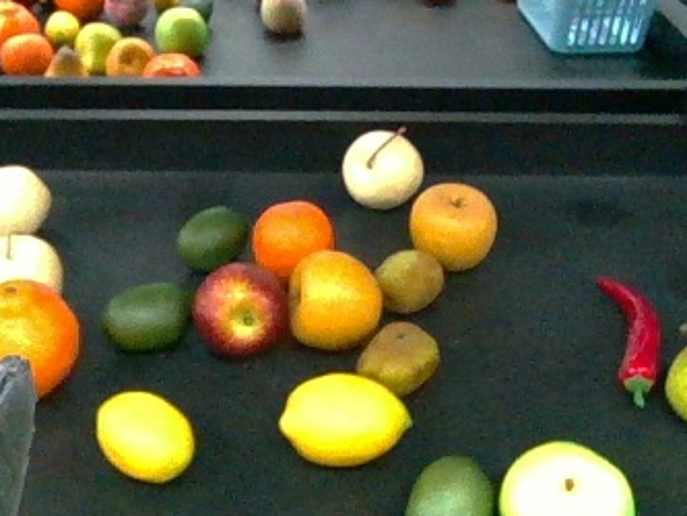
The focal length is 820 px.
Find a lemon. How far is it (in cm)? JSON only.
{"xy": [343, 420], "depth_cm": 60.3}
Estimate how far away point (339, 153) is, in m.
1.035
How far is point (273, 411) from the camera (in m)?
0.665
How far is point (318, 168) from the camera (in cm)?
104.0
